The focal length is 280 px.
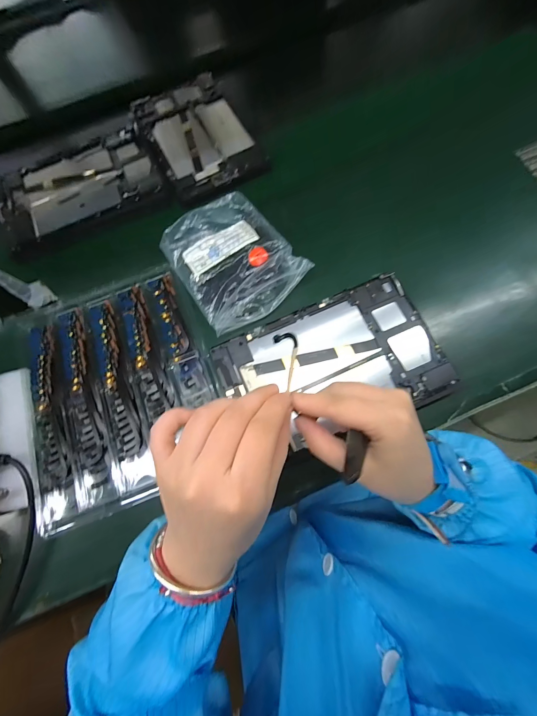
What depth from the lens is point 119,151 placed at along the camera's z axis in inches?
16.94

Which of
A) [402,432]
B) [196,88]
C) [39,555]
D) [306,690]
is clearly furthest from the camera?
[196,88]

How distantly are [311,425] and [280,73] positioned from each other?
0.686 meters

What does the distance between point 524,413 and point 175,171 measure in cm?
125.5

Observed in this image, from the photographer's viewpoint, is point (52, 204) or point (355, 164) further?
point (355, 164)

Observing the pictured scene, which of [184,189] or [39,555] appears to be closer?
[39,555]

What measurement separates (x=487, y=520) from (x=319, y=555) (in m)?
0.174

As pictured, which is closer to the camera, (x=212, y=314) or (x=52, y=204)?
(x=212, y=314)

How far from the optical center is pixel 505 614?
6.92 inches

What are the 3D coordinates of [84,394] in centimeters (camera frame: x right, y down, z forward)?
(-22.0, 4.3, 33.9)

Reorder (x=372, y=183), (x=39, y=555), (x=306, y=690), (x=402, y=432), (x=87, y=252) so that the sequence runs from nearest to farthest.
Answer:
1. (x=402, y=432)
2. (x=306, y=690)
3. (x=39, y=555)
4. (x=87, y=252)
5. (x=372, y=183)

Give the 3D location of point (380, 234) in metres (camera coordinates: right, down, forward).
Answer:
(0.223, -0.246, 0.564)

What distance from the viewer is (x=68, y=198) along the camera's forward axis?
407 mm

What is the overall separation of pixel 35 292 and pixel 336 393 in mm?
402

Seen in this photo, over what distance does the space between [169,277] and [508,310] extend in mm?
431

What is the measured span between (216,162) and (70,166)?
0.715 feet

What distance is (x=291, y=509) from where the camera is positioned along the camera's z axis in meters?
0.412

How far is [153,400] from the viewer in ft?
1.097

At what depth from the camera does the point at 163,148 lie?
0.438 m

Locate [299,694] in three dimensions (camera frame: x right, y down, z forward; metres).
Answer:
(0.022, 0.234, 0.198)

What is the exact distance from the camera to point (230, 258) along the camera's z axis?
0.373 metres

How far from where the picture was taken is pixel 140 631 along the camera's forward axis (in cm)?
17.6

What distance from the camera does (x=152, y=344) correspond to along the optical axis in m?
0.353
